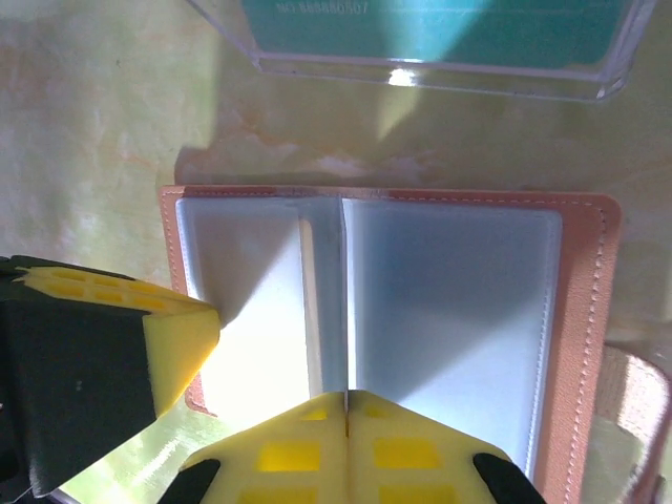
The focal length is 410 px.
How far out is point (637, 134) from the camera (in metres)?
0.10

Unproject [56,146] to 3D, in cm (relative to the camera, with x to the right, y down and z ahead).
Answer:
(-14.2, -5.3, 20.3)

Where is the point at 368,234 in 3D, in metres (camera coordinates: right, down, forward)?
(0.009, -0.005, 0.125)

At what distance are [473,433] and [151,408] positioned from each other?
100 mm

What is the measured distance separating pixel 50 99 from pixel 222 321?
142mm

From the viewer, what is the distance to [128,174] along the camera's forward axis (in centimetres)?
18.3

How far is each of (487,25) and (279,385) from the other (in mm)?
135

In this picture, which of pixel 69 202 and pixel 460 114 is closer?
pixel 460 114

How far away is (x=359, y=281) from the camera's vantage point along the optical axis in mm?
130

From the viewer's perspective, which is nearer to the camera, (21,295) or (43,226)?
(21,295)

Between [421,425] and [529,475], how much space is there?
6.9 cm

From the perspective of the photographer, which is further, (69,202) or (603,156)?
(69,202)

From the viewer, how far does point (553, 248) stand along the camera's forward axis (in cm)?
10.6

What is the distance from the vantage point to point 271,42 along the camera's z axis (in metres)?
0.12

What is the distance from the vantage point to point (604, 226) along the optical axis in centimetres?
10.3

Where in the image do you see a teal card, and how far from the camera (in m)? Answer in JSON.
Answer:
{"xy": [441, 21], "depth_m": 0.095}

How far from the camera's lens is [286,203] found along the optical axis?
0.435ft

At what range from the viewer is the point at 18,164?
22.4 centimetres
